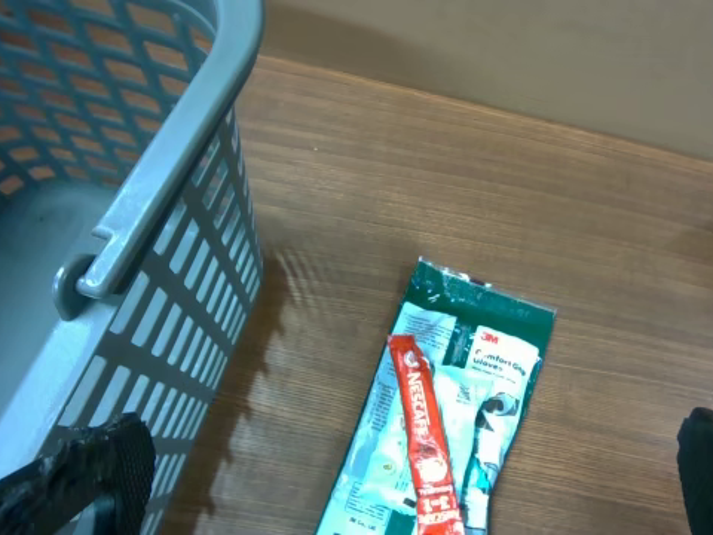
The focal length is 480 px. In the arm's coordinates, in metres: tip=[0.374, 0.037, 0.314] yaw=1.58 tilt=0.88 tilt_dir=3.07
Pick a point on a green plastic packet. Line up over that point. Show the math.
Green plastic packet: pixel (480, 329)
Where the gripper would land: (387, 470)
Error right in the image ≈ 0.078 m
Error up in the image ≈ 0.119 m
Image right, in the arm's axes = (cos(yaw), sin(yaw)) = (cos(1.58), sin(1.58)) = (-0.009, 1.000)
Image up, in the arm's axes = (-sin(yaw), cos(yaw)) = (-1.000, -0.009)
Move = error right · image right + error up · image up = 0.078 · (-0.009, 1.000) + 0.119 · (-1.000, -0.009) = (-0.120, 0.077) m
New position = tip + move = (0.374, 0.037) + (-0.120, 0.077) = (0.254, 0.114) m
Length of the move = √((-0.120)² + 0.077²) = 0.143 m
Lined up before the move (within 0.02 m)? 0.143 ≥ 0.02, so no
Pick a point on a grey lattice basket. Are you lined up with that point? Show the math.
Grey lattice basket: pixel (107, 266)
Where the gripper would land: (387, 470)
Error right in the image ≈ -0.096 m
Error up in the image ≈ 0.051 m
Image right, in the arm's axes = (cos(yaw), sin(yaw)) = (cos(1.58), sin(1.58)) = (-0.009, 1.000)
Image up, in the arm's axes = (-sin(yaw), cos(yaw)) = (-1.000, -0.009)
Move = error right · image right + error up · image up = -0.096 · (-0.009, 1.000) + 0.051 · (-1.000, -0.009) = (-0.050, -0.096) m
New position = tip + move = (0.374, 0.037) + (-0.050, -0.096) = (0.324, -0.059) m
Length of the move = √((-0.050)² + (-0.096)²) = 0.108 m
Lined up (within 0.02 m)? 0.108 ≥ 0.02, so no
